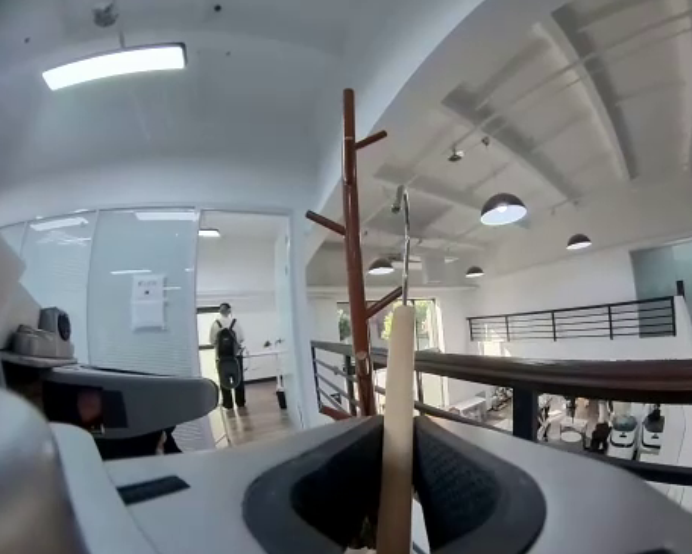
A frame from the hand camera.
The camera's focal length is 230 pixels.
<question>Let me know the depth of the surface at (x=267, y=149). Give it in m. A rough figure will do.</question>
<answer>2.53 m.</answer>
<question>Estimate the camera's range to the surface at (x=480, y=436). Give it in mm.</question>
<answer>64 mm.</answer>
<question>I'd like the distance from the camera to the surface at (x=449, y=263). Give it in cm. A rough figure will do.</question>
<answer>577 cm.</answer>
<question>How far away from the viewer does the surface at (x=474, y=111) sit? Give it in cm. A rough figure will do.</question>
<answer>239 cm.</answer>
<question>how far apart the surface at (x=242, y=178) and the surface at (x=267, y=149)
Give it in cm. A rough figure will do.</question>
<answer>47 cm.</answer>
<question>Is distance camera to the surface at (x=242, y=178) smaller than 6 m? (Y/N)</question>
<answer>Y.</answer>
